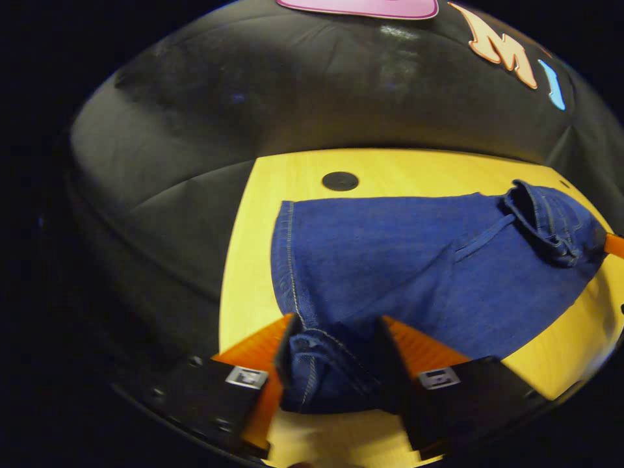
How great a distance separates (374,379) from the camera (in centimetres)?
9.7

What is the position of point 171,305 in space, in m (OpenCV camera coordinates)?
(-0.348, 0.188, 0.390)

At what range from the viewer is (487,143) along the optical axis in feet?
1.12

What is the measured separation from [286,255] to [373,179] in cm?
19.4

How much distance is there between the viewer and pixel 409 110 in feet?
0.94

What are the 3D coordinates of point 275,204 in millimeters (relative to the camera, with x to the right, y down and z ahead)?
(-47, -43, 265)

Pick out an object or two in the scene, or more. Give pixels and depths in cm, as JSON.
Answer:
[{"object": "cuffs", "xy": [324, 374], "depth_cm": 10.5}]

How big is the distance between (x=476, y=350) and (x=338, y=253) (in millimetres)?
158

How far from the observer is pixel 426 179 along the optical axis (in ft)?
0.98

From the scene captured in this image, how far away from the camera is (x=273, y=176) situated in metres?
0.32

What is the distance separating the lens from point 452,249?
0.17 meters

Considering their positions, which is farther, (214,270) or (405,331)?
(214,270)

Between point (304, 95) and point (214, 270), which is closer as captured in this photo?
point (304, 95)

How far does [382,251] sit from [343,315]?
0.08 meters

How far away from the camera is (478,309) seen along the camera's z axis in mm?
123

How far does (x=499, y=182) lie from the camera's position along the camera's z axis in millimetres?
294

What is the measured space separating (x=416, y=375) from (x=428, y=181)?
326 millimetres
